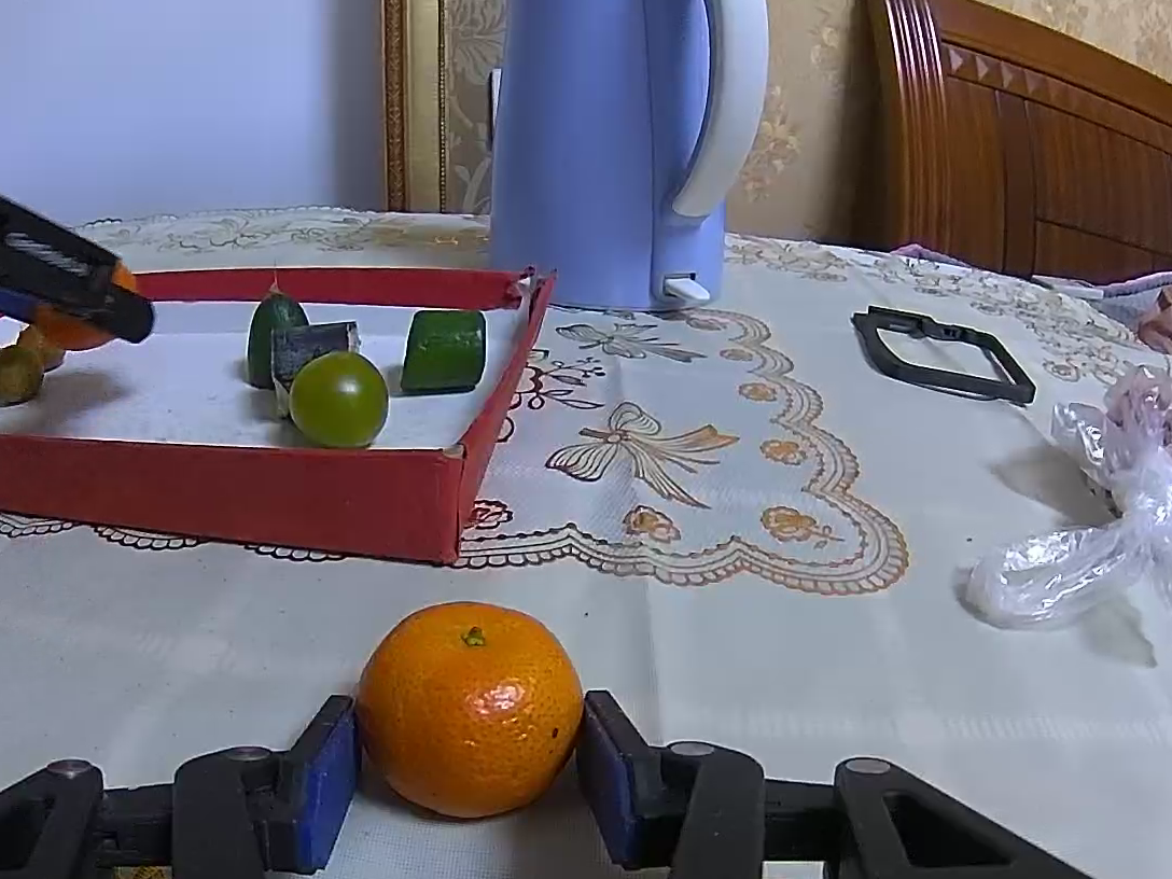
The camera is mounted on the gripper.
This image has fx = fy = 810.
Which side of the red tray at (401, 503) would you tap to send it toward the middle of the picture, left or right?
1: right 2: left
2
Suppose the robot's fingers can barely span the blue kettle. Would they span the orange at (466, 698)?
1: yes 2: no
1
